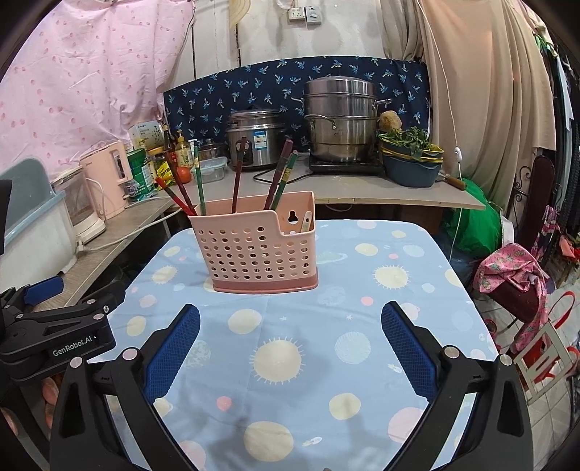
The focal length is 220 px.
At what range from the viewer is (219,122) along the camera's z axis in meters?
1.06

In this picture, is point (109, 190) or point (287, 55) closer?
point (109, 190)

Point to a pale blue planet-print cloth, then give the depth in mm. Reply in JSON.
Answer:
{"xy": [290, 326], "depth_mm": 301}

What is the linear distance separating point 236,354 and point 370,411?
185mm

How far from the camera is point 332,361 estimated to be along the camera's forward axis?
9.78 inches

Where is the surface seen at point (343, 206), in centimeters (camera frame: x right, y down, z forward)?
(15.7, -11.3, 67.1)

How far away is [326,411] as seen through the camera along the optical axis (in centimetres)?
19.4

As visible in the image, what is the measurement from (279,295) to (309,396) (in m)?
0.17

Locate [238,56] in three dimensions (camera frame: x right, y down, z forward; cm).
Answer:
(-29.6, -104.0, 89.8)

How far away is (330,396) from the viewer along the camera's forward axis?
0.686 ft

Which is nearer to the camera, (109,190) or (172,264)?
(172,264)

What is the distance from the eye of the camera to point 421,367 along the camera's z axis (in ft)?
0.20

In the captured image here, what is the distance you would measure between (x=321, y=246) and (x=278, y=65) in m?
0.96

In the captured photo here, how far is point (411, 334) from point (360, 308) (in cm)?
25.6

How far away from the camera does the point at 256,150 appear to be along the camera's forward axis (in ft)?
2.74

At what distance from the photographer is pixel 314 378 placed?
0.23 m

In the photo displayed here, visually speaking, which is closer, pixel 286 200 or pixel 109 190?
pixel 286 200

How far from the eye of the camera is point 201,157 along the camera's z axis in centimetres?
100.2

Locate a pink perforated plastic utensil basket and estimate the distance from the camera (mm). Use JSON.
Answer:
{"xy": [257, 250], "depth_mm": 324}
